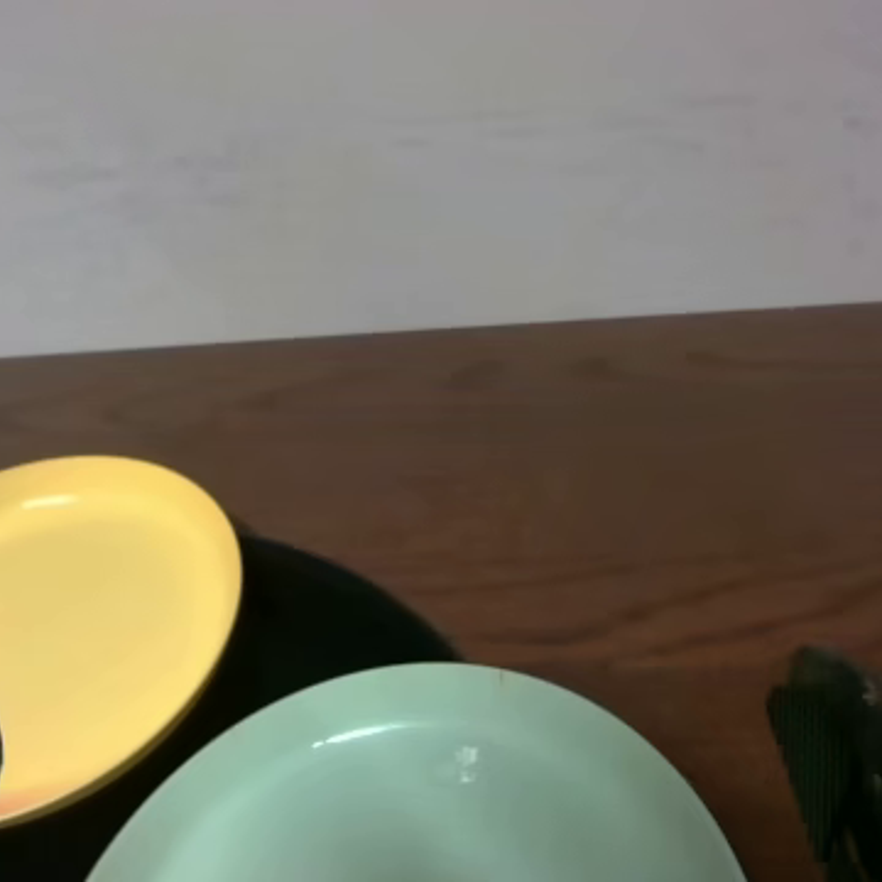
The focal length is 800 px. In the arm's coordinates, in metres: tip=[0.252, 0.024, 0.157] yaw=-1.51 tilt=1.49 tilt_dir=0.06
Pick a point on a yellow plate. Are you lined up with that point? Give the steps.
Yellow plate: at (20, 611)
Where the gripper would land if lowered straight down: below the image
Error right in the image ≈ -0.165 m
Error up in the image ≈ 0.198 m
Image right, in the arm's axes = (cos(yaw), sin(yaw)) = (cos(-1.51), sin(-1.51)) = (0.061, -0.998)
Image up, in the arm's axes = (-sin(yaw), cos(yaw)) = (0.998, 0.061)
Move = error right · image right + error up · image up = -0.165 · (0.061, -0.998) + 0.198 · (0.998, 0.061) = (0.188, 0.177) m
Goal = tip + move = (0.252, 0.024) + (0.188, 0.177) = (0.440, 0.201) m
Distance to move = √(0.188² + 0.177²) = 0.258 m
Lined up (within 0.02 m)? 0.258 ≥ 0.02, so no
